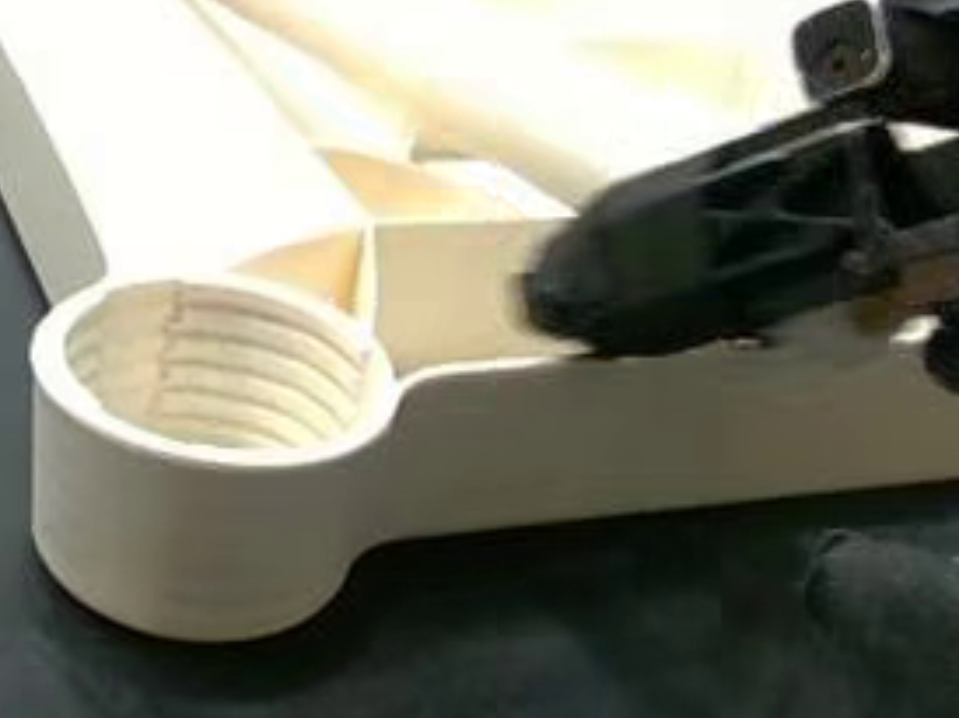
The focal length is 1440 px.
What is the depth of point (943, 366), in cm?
19.8
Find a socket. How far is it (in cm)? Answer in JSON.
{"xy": [208, 380], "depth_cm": 23.7}
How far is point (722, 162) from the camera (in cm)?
19.7
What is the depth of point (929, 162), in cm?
18.1
